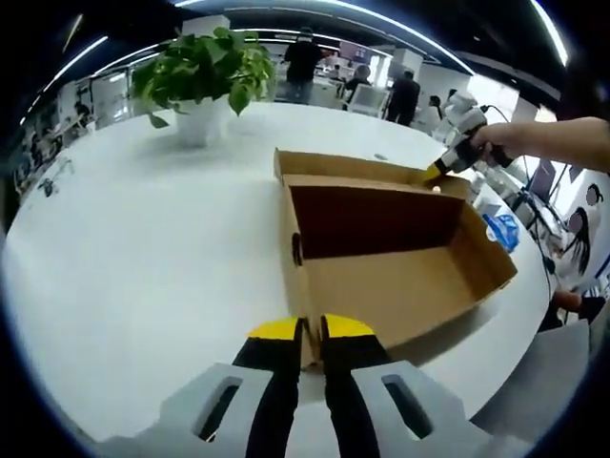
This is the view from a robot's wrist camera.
(1) Of pixel (277, 250) and pixel (225, 70), which is a longer way from the camera?
Solution: Pixel (225, 70).
(2) Of pixel (416, 228) and pixel (335, 159), which is a longer way from the camera?
Solution: Pixel (335, 159).
(3) Of pixel (316, 96) and pixel (390, 213), which is a longer way from the camera?
Solution: Pixel (316, 96).
